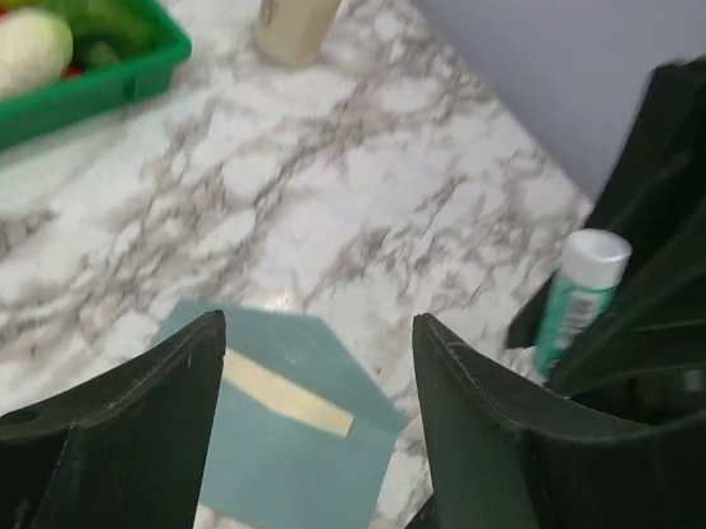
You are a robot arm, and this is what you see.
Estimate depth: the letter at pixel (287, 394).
approximately 414 mm
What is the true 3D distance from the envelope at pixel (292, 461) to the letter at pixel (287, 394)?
approximately 53 mm
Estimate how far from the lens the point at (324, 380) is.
approximately 432 mm
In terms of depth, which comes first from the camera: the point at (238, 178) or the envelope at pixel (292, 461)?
the envelope at pixel (292, 461)
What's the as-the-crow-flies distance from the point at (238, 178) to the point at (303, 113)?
approximately 121 mm
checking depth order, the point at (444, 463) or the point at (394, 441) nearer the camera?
the point at (444, 463)
